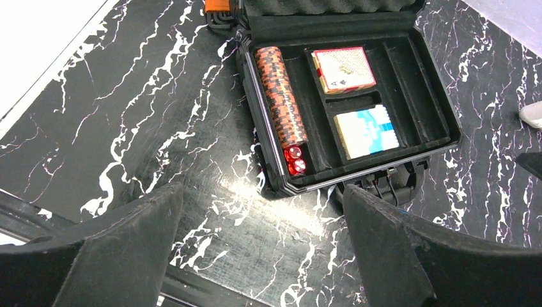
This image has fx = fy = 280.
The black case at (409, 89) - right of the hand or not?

Yep.

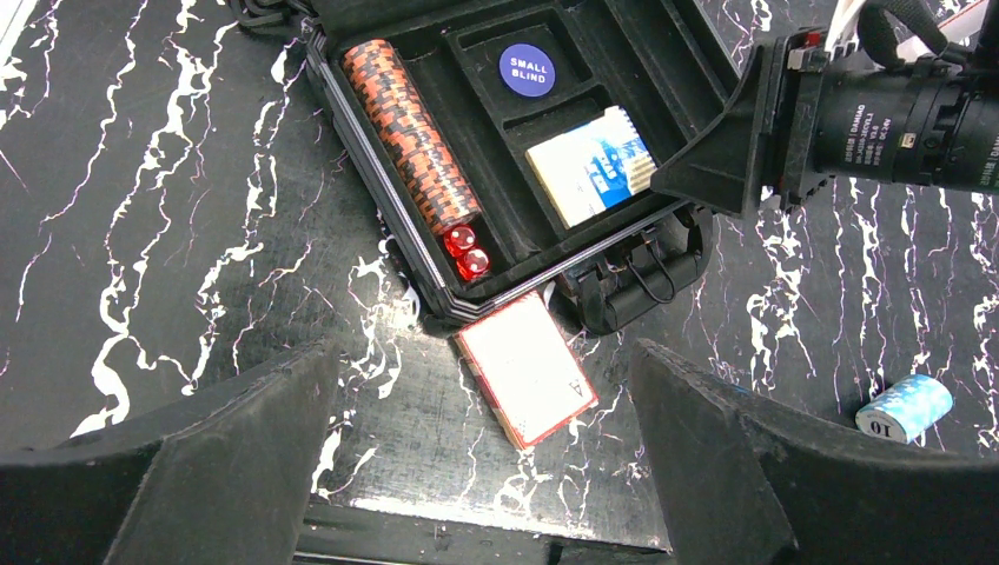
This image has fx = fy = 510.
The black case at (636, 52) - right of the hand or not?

Yep.

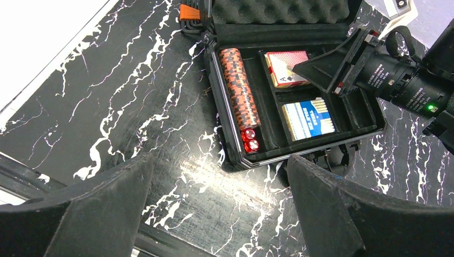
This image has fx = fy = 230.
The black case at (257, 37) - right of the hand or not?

Yep.

